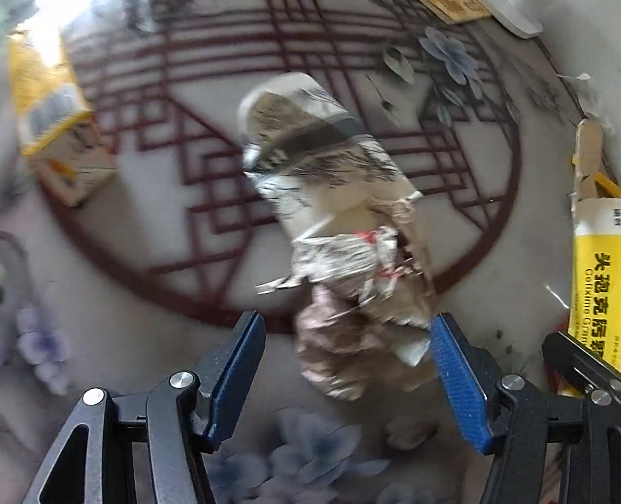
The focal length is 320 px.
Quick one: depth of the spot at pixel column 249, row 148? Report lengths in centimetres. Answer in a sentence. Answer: The depth of the spot at pixel column 249, row 148 is 15.8cm.
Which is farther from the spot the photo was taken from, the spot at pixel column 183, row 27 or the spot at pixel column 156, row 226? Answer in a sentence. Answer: Of the spot at pixel column 183, row 27 and the spot at pixel column 156, row 226, the more remote from the camera is the spot at pixel column 183, row 27.
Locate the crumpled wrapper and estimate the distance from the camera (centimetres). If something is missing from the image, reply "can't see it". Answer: column 359, row 299, 12.1cm
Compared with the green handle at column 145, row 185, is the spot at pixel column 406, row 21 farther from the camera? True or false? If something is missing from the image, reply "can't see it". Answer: can't see it
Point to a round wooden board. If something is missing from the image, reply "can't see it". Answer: can't see it
